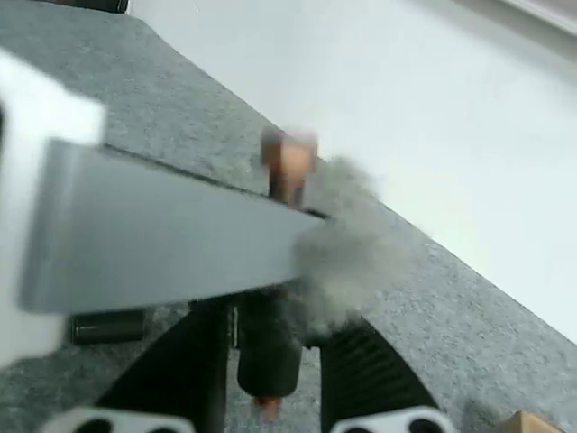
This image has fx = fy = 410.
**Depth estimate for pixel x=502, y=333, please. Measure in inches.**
about 15.1 in

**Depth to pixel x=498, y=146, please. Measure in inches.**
about 16.2 in

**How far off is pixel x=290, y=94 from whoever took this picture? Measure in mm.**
about 522 mm

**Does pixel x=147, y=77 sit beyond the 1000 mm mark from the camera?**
no

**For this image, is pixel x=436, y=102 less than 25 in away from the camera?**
yes

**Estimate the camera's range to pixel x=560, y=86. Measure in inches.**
about 14.8 in

